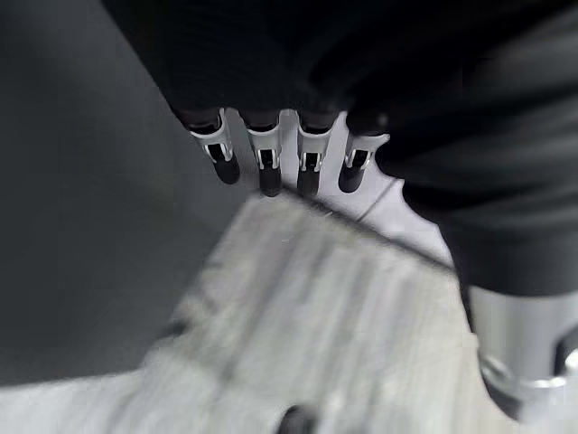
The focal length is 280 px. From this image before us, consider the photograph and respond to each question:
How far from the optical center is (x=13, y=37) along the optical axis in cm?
10.5

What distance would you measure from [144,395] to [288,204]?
49.0 centimetres

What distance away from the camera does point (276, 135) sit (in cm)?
12.8

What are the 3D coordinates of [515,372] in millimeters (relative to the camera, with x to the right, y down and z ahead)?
(67, 42, 86)

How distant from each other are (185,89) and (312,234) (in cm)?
62.9

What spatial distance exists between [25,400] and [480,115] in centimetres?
72.3

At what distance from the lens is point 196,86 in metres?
0.071

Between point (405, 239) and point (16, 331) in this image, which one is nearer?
point (16, 331)

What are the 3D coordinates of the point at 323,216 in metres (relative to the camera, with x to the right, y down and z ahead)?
(0.072, -0.043, 0.723)

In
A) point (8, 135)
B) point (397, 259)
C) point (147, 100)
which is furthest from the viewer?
point (397, 259)

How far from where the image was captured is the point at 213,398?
526 millimetres

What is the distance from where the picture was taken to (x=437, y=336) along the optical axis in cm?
65.8

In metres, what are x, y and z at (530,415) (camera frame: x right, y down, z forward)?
(0.078, 0.060, 0.093)

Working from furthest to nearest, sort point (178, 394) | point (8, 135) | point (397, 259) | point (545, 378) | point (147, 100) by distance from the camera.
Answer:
point (397, 259) → point (178, 394) → point (147, 100) → point (8, 135) → point (545, 378)

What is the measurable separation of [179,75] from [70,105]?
0.101 m

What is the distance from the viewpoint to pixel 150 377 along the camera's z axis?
52.2 cm

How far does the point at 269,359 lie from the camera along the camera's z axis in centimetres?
56.9

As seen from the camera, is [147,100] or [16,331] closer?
[16,331]

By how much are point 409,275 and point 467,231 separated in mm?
693

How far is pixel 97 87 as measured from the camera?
13.7 centimetres

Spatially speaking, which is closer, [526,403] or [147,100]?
[526,403]

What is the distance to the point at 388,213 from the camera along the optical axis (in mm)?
643

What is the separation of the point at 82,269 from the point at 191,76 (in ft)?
0.376
